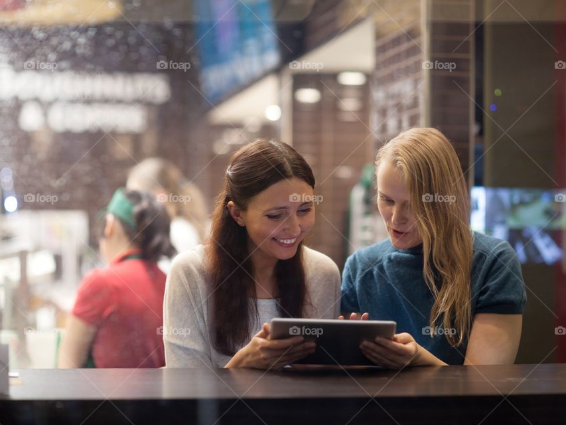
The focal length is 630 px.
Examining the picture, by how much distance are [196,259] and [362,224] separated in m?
2.11

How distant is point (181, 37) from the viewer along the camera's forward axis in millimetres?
4066

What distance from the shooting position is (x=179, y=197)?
3.39 meters

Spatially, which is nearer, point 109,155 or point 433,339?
point 433,339

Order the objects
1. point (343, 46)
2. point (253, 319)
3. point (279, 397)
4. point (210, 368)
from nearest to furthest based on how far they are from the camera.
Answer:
point (279, 397)
point (210, 368)
point (253, 319)
point (343, 46)

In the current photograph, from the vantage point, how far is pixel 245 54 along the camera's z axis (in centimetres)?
417

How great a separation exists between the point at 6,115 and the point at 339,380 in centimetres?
329

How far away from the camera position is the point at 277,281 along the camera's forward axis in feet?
6.22

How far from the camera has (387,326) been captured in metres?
1.41

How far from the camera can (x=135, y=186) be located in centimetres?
295

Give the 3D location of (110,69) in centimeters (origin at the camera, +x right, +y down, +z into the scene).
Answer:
(-109, -90, 401)

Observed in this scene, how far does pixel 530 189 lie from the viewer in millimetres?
2659

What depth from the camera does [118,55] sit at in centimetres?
405

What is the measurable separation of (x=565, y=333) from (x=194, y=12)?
8.47 feet

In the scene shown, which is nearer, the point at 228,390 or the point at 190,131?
the point at 228,390

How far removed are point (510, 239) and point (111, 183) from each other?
2.46m

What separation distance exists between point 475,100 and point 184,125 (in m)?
2.52

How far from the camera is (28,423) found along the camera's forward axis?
1238 millimetres

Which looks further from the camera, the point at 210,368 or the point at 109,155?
the point at 109,155

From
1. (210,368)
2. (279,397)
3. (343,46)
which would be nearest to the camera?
(279,397)

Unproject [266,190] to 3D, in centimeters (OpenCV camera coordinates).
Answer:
(-5, -6, 182)

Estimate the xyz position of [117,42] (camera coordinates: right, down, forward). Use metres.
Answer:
(-1.05, -1.08, 4.02)

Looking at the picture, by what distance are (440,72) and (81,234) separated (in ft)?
7.85
